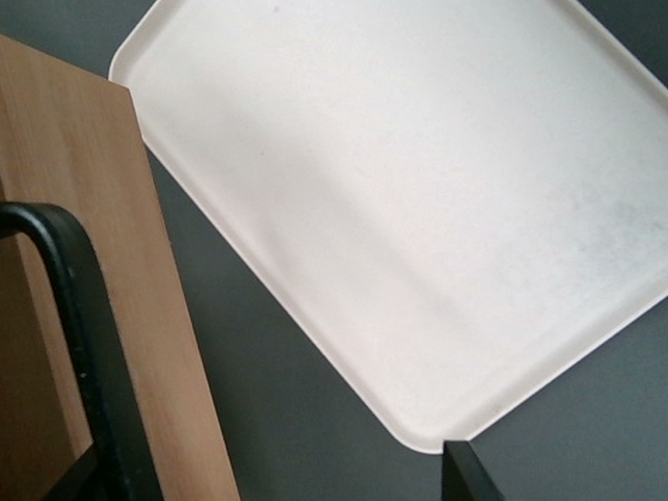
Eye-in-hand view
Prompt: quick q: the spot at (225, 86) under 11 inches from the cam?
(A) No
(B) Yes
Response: (A) No

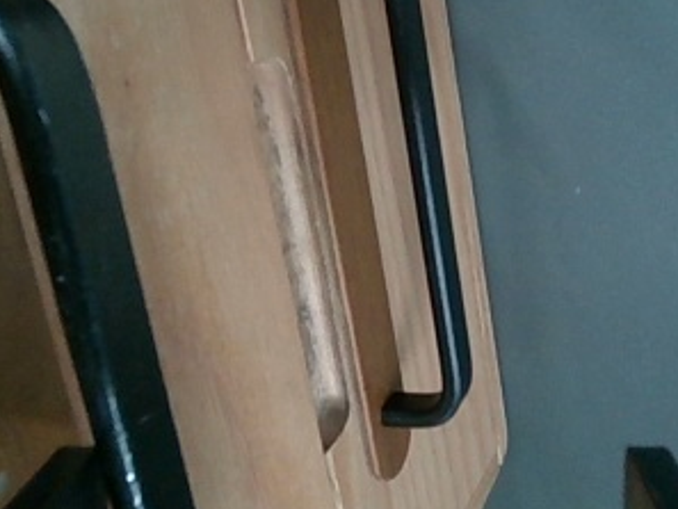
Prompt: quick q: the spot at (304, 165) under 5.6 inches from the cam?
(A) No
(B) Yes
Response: (A) No

